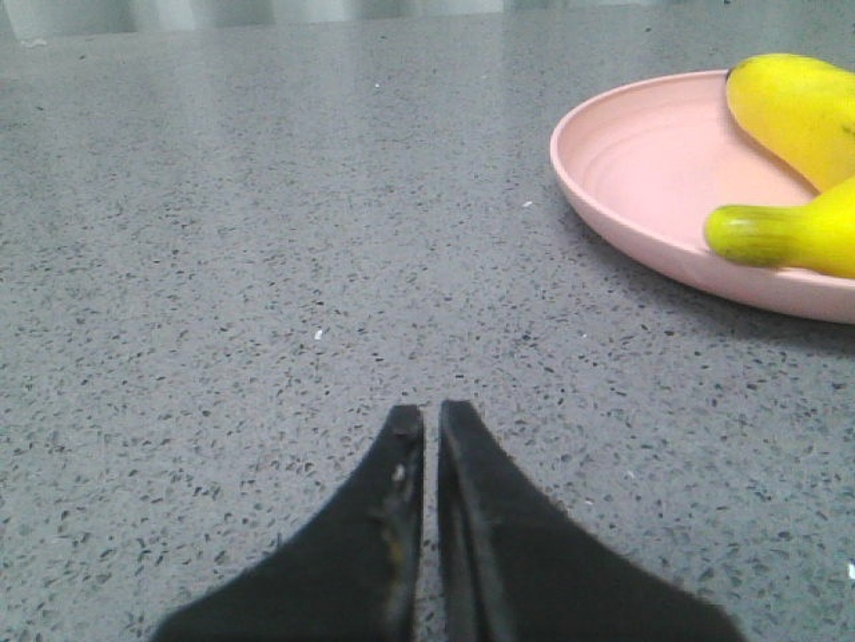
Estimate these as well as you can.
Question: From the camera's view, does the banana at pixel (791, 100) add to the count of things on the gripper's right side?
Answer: Yes

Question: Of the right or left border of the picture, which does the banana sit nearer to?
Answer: Right

